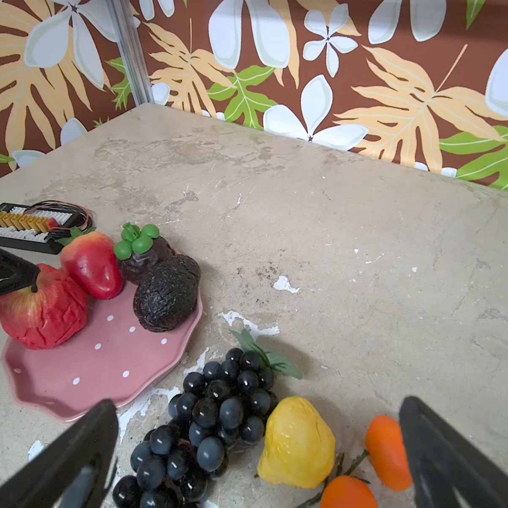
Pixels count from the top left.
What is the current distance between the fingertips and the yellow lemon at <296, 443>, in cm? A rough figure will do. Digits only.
13
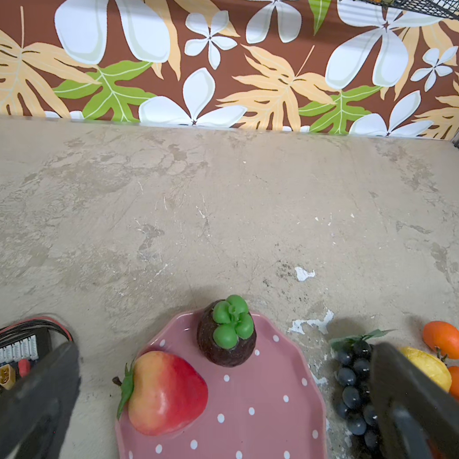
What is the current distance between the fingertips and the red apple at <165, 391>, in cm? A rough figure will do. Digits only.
19
